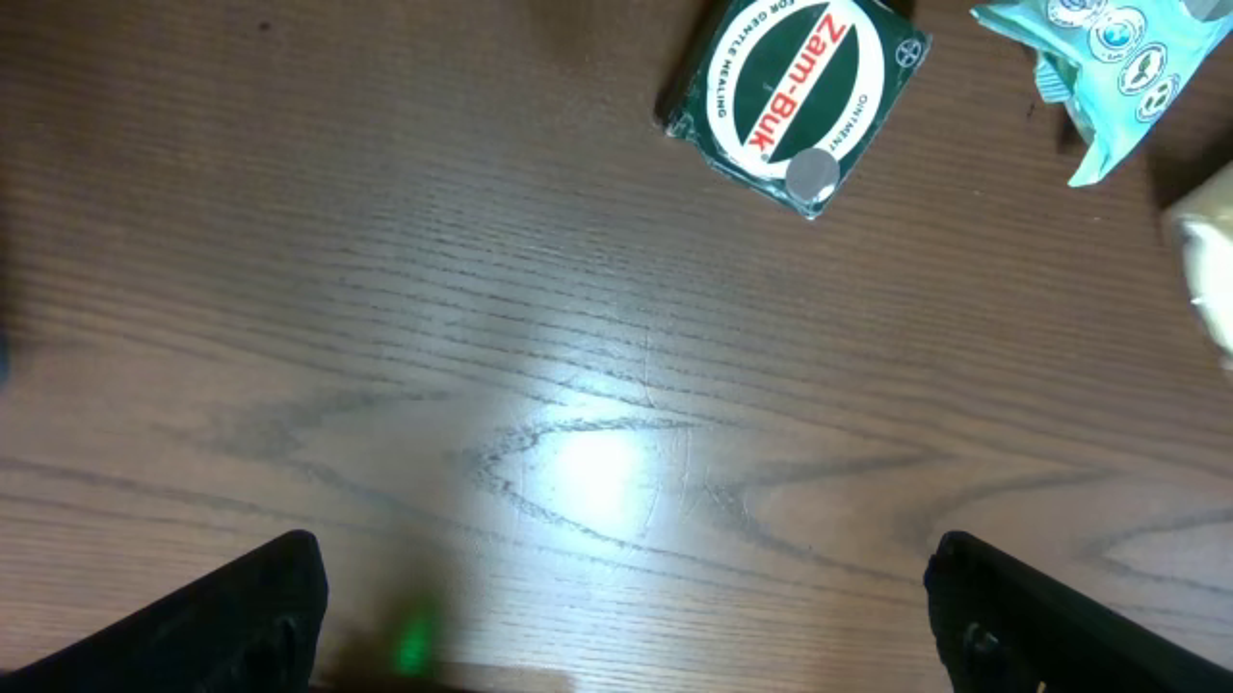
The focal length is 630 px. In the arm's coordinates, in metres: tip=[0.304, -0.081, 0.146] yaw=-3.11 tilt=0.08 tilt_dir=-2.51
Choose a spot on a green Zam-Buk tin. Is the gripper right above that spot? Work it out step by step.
Green Zam-Buk tin: pixel (802, 64)
Where the gripper would land: (594, 269)
Offset right in the picture ≈ 0.062 m
Offset up in the picture ≈ 0.072 m
Picture right, in the arm's axes = (cos(yaw), sin(yaw)) = (cos(-3.11), sin(-3.11)) = (-1.000, -0.032)
Picture up, in the arm's axes = (-sin(yaw), cos(yaw)) = (0.032, -1.000)
Move = offset right × picture right + offset up × picture up = 0.062 × (-1.000, -0.032) + 0.072 × (0.032, -1.000) = (-0.060, -0.074) m
Goal = tip + move = (0.304, -0.081) + (-0.060, -0.074) = (0.244, -0.155) m
Length of the move = √((-0.060)² + (-0.074)²) = 0.095 m
Lined up (within 0.02 m)? 0.095 ≥ 0.02, so no
